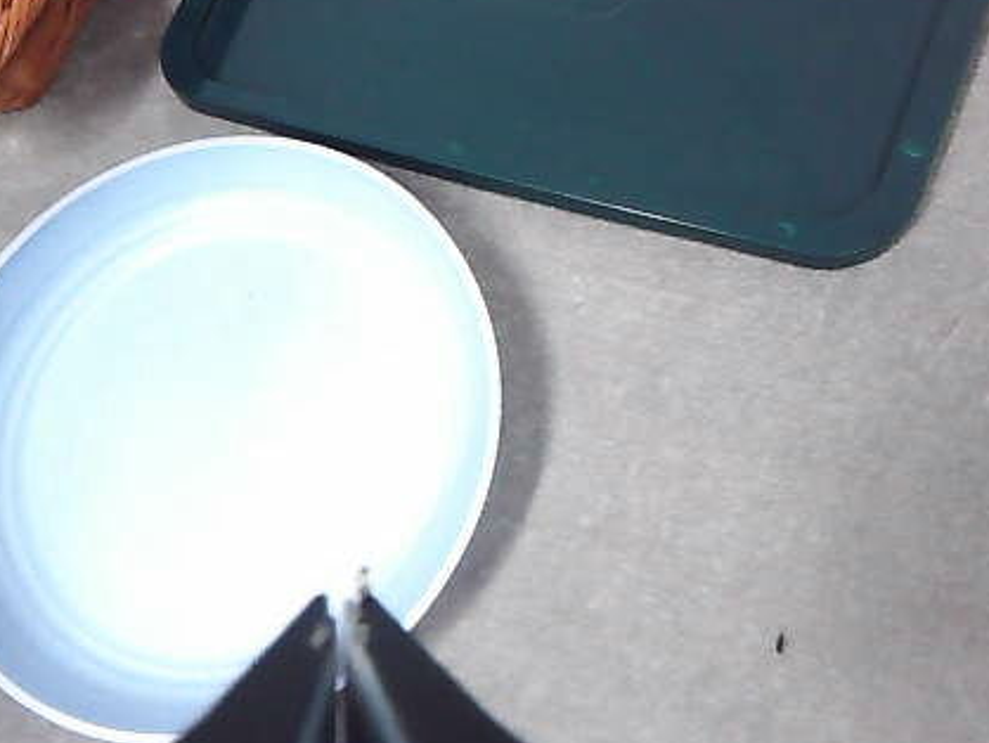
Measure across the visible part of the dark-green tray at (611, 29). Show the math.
Actual size ≈ 26.9 cm
Edges: (162, 60), (975, 60)
Apparent size = 975 - 162 = 813 px
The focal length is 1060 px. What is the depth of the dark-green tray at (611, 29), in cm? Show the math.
Distance = focal length × actual size / apparent size = 1060 × 26.9 / 813 = 35.1 cm
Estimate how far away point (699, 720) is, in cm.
28.8
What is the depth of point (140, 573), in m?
0.350
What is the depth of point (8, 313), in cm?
38.4
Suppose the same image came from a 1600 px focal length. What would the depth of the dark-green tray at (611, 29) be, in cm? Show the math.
Distance = focal length × actual size / apparent size = 1600 × 26.9 / 813 = 52.9 cm
